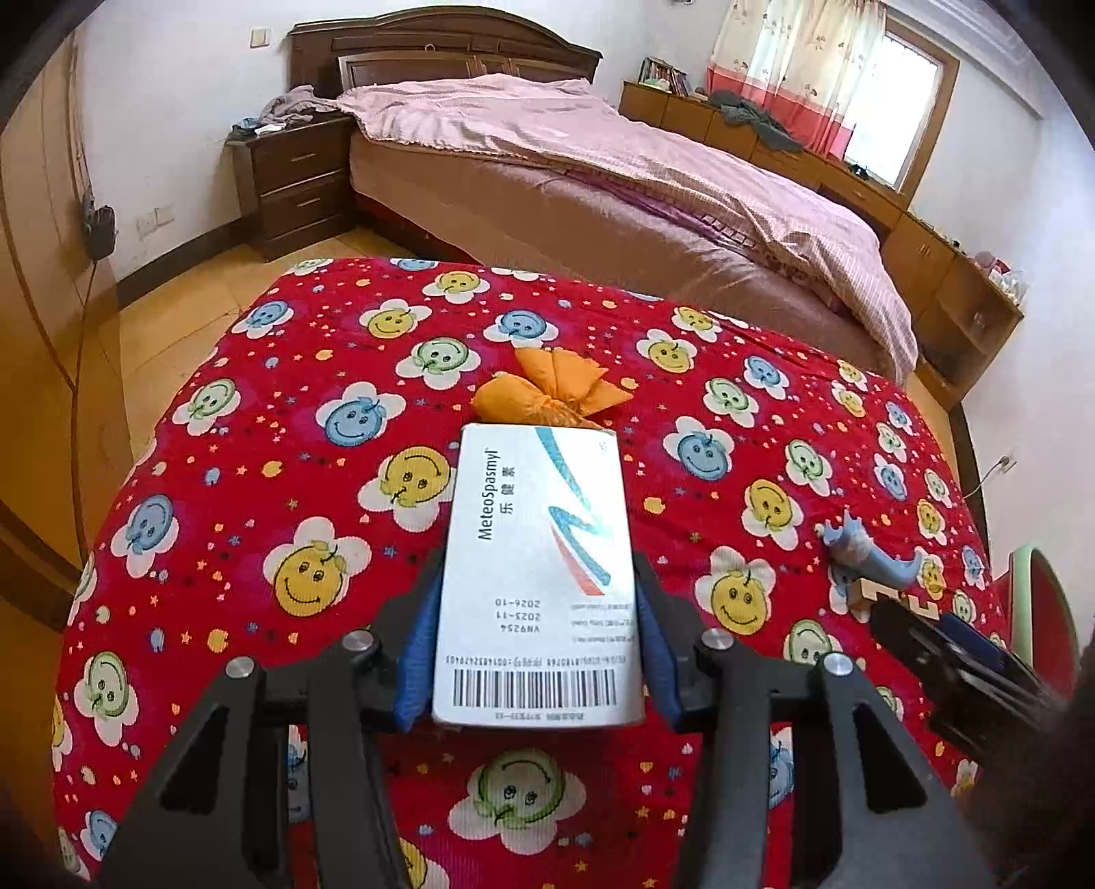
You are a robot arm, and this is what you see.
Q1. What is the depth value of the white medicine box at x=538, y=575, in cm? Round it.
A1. 10

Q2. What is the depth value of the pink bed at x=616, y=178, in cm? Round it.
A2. 80

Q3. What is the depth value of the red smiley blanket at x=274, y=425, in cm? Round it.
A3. 16

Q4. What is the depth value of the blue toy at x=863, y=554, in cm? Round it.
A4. 15

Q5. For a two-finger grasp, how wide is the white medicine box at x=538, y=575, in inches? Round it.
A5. 2

